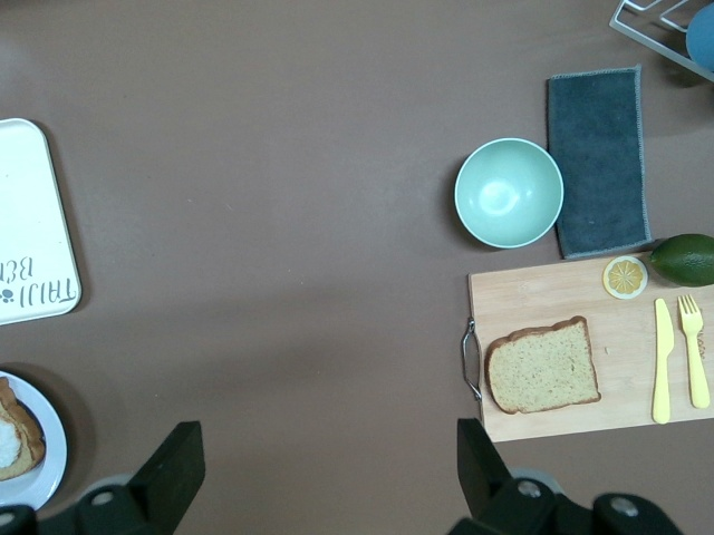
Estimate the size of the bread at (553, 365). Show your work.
Actual size ≈ 14.3 cm
Opposite edges: (487, 378), (592, 358)
Size in pixels = √((592 − 487)² + (378 − 358)²) = 107 px
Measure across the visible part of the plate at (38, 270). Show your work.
Actual size ≈ 25.1 cm
Opposite edges: (40, 130), (40, 317)
Size in pixels = 317 − 130 = 187 px
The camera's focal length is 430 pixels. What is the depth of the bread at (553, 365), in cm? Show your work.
Depth = focal length × actual size / size in pixels = 430 × 14.3 / 107 = 57.5 cm
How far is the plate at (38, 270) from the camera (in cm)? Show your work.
Depth = focal length × actual size / size in pixels = 430 × 25.1 / 187 = 57.7 cm
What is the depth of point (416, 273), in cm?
58.6
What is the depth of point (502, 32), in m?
0.557
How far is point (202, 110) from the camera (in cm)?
56.8
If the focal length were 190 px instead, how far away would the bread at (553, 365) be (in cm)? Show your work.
Depth = focal length × actual size / size in pixels = 190 × 14.3 / 107 = 25.4 cm
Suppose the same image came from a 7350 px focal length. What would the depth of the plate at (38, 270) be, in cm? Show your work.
Depth = focal length × actual size / size in pixels = 7350 × 25.1 / 187 = 986.6 cm
